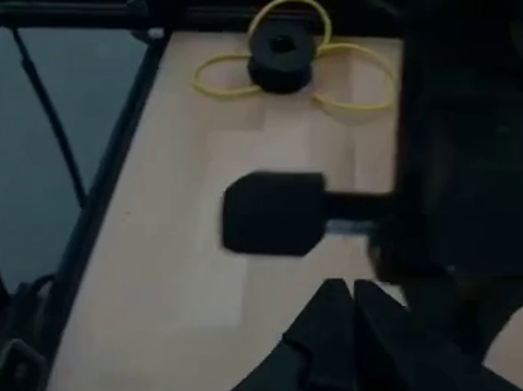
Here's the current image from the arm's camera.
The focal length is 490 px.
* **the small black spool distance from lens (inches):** 19.0
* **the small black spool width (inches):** 2.3
